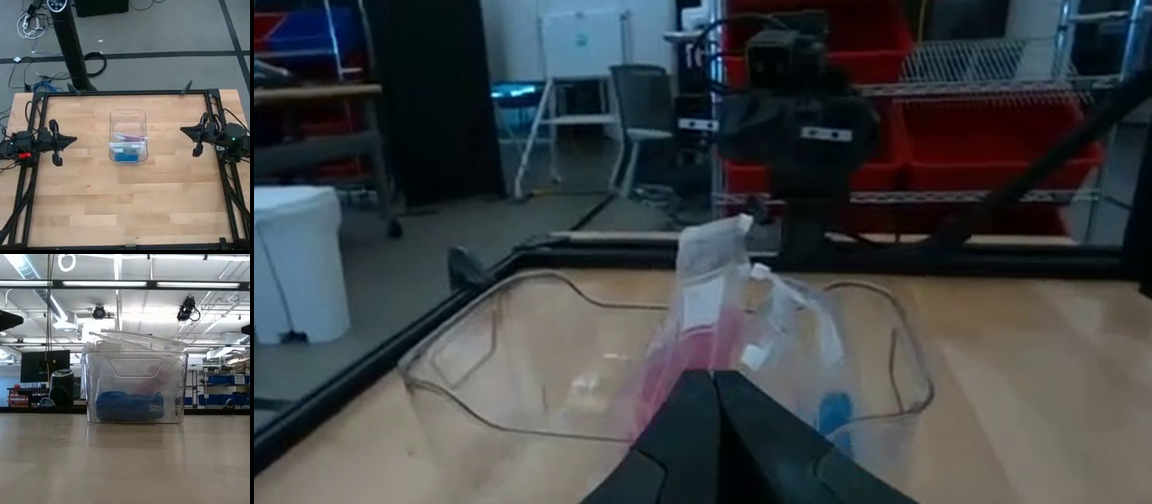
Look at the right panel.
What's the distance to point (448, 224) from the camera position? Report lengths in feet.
Approx. 13.9 feet.

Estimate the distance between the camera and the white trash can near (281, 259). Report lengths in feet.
Approx. 7.5 feet.

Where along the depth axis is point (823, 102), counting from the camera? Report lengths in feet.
Approx. 1.9 feet.

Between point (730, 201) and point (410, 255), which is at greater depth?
Point (410, 255).

